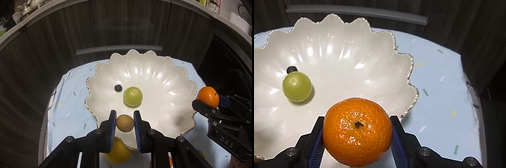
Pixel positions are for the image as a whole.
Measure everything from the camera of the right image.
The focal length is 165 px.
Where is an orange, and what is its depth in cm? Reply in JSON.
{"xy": [357, 132], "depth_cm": 8.8}
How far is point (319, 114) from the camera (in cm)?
24.4
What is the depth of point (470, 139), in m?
0.200
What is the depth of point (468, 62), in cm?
61.3
